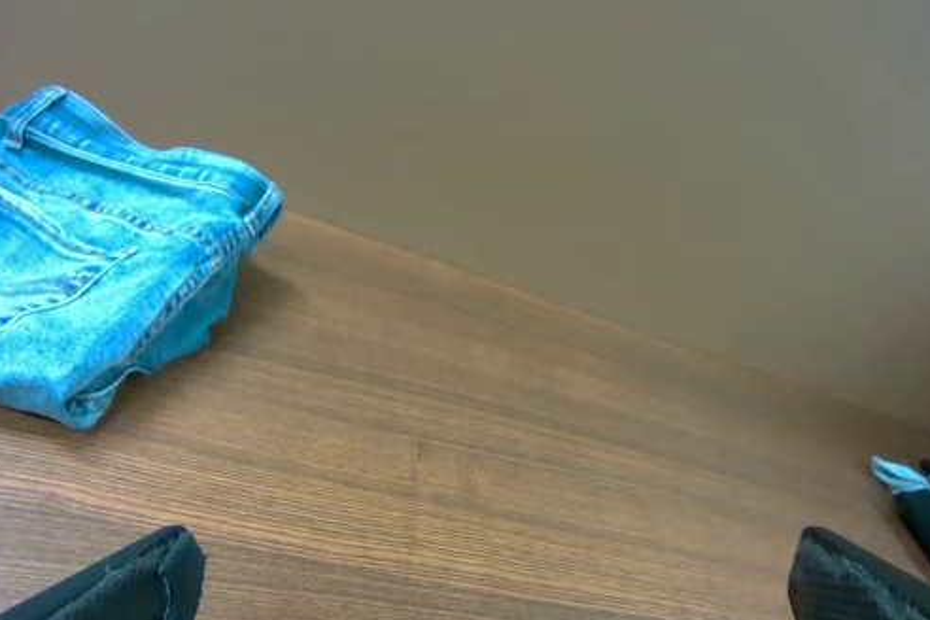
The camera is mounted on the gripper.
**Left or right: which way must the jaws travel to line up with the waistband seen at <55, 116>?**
Left.

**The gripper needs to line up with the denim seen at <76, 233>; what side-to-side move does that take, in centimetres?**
23.7 cm to the left.

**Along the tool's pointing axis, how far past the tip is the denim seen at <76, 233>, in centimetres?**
26.1 cm.

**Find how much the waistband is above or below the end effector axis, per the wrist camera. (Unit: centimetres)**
3.1 cm up.

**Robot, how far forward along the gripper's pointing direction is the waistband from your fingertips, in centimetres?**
33.4 cm.

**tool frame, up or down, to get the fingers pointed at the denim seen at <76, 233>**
Down.

